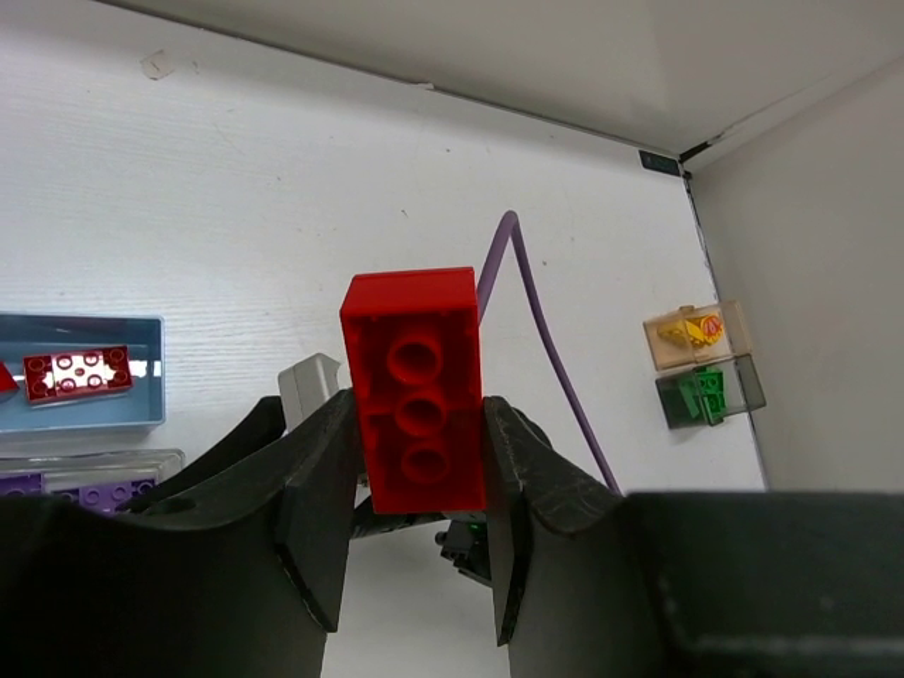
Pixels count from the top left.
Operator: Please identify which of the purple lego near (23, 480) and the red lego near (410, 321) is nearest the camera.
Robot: The red lego.
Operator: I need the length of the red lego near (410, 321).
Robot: Approximately 6.6 centimeters.
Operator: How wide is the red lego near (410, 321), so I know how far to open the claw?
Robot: Approximately 3.1 centimeters.
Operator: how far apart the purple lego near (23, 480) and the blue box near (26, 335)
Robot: Approximately 9.7 centimeters.
